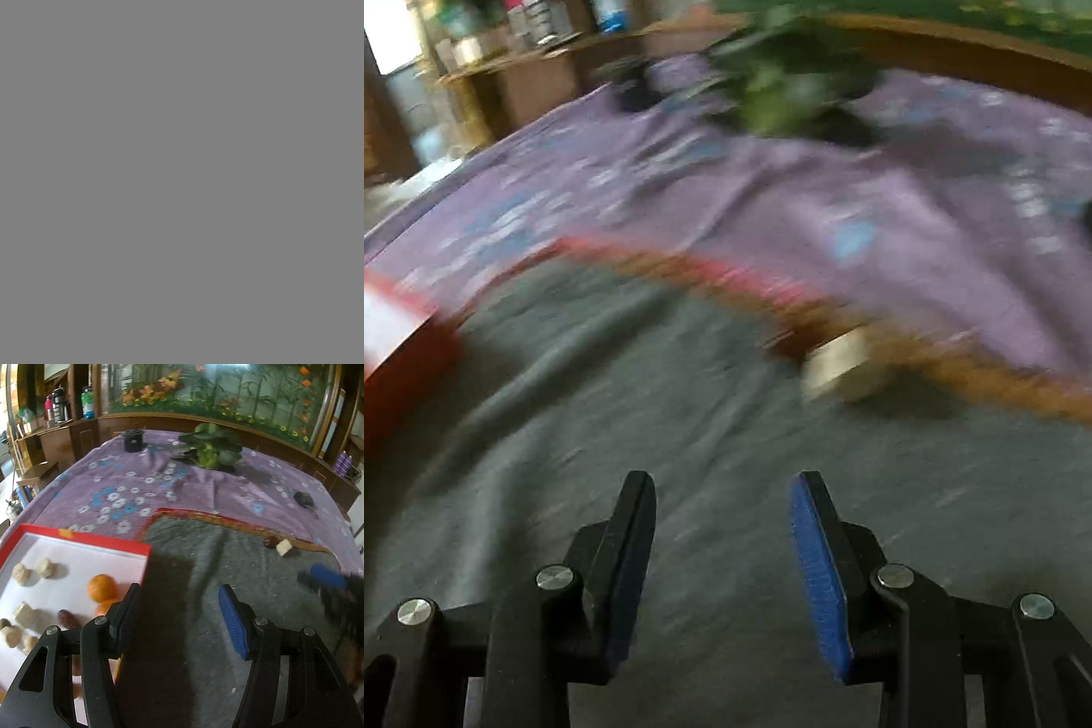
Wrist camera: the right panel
**Question:** the depth at the pale chunk @ (x=836, y=368)? [centimeters]
**Answer:** 17.6cm.

**Question:** Which of the surface at (x=1017, y=168) or the surface at (x=980, y=505) is the shorter distance from the camera?
**Answer:** The surface at (x=980, y=505).

**Question:** What's the as-the-crow-flies distance from the pale chunk @ (x=836, y=368) to the surface at (x=1017, y=168)? [centimeters]
**Answer:** 29.1cm.

**Question:** Range to the surface at (x=1072, y=372)? [centimeters]
**Answer:** 17.5cm.

